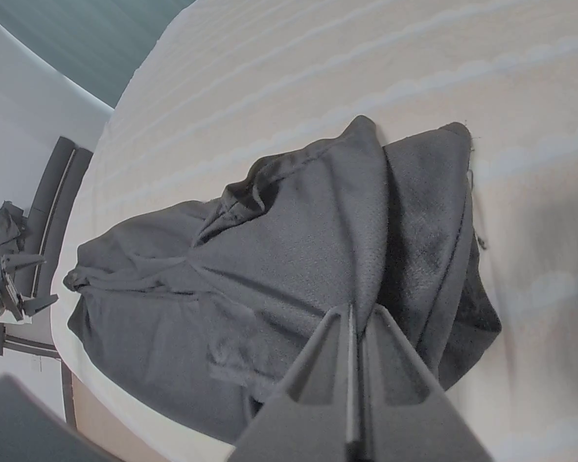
> Compute the norm of the vector from the point at (282, 95) to the point at (475, 228). (in inches)
8.6 in
> how far is the point at (140, 301) from the point at (241, 195) in real life
(in inches)
7.0 in
> how far away is the point at (282, 95) from the camera in this shot
(in inches)
9.4 in
> how far is the point at (240, 130) from the point at (315, 140) in real life
(in inches)
4.2 in
> How far away from the viewer does the point at (140, 301) sit, in inches?
10.6 in
> Range to the point at (240, 130), in inches?
10.4 in
> How far away from the viewer does the point at (315, 140) sit, in inches?
7.7 in
